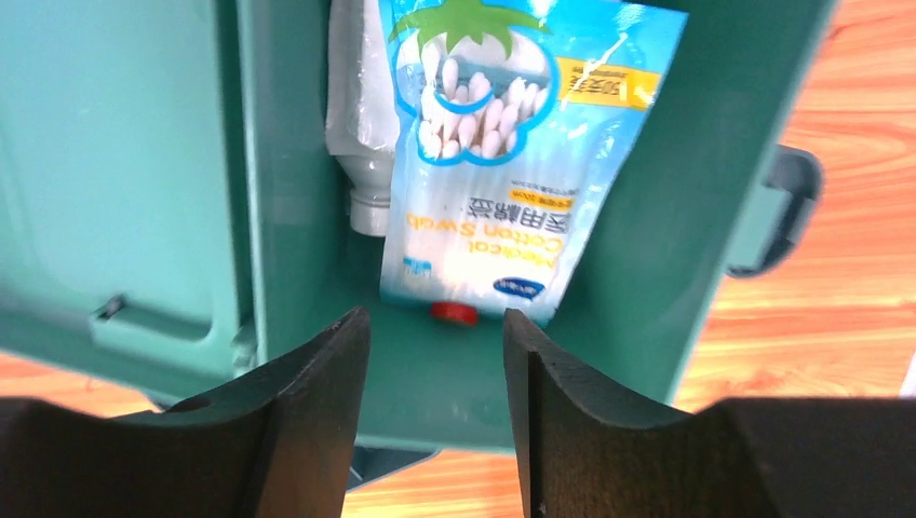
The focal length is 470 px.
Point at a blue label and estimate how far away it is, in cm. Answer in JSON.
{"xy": [516, 286], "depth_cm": 22.6}
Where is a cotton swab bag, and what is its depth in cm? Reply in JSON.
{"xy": [526, 76], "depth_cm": 15.8}
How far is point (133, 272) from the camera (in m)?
0.199
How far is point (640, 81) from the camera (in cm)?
15.8
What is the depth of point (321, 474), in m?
0.092
